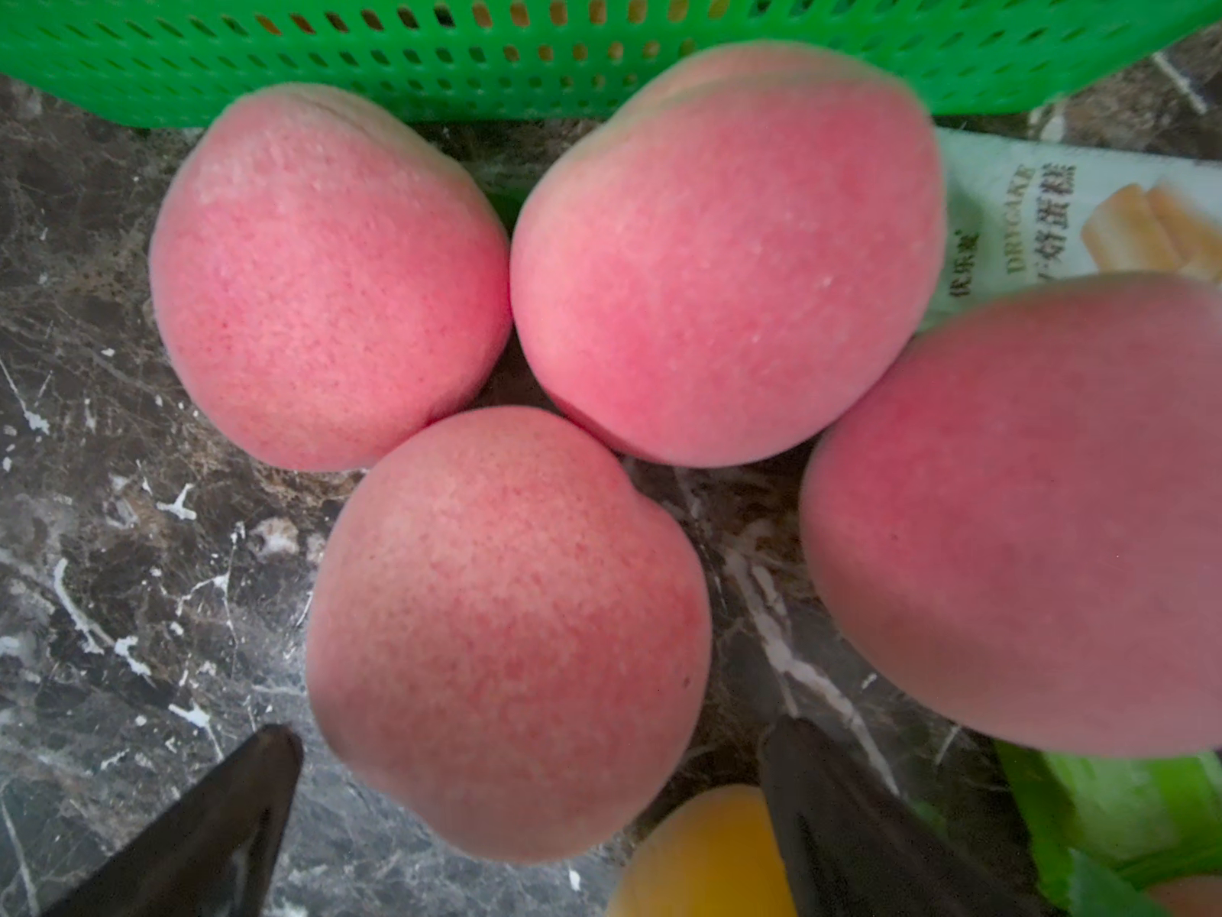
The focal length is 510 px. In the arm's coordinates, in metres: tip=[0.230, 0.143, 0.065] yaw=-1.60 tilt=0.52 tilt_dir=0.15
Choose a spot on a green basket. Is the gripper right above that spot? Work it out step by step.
Green basket: at (153, 62)
Where the gripper would land: (538, 747)
Error right in the image ≈ -0.093 m
Error up in the image ≈ 0.137 m
Image right, in the arm's axes = (cos(yaw), sin(yaw)) = (cos(-1.60), sin(-1.60)) = (-0.029, -1.000)
Image up, in the arm's axes = (-sin(yaw), cos(yaw)) = (1.000, -0.029)
Move = error right × image right + error up × image up = -0.093 × (-0.029, -1.000) + 0.137 × (1.000, -0.029) = (0.140, 0.089) m
Goal = tip + move = (0.230, 0.143) + (0.140, 0.089) = (0.370, 0.232) m
Length of the move = √(0.140² + 0.089²) = 0.166 m
Lined up (within 0.02 m)? 0.166 ≥ 0.02, so no
